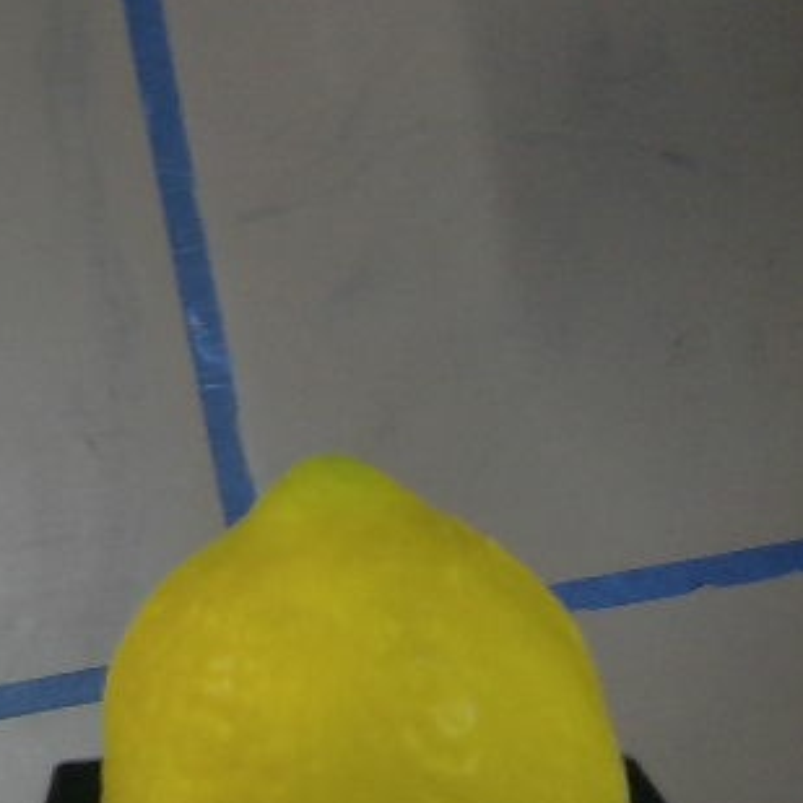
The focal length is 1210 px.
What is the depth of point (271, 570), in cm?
14.3
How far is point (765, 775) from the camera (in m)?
0.341
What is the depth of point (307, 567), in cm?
14.1
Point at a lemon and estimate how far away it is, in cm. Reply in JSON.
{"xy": [367, 801], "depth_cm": 12.4}
